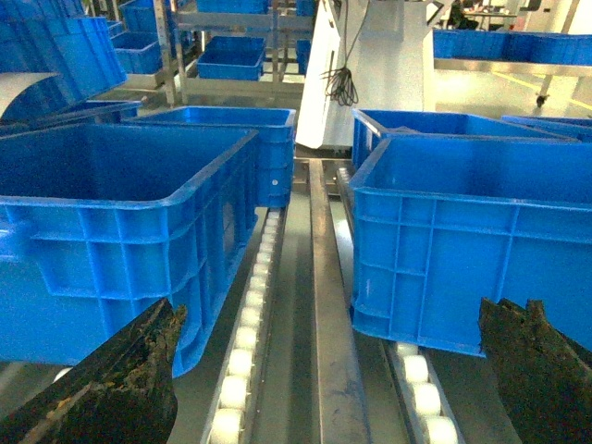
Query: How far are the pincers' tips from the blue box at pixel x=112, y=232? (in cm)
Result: approx. 22.5 cm
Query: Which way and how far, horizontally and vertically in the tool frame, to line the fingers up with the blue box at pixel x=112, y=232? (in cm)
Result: left by 14.7 cm; down by 6.8 cm
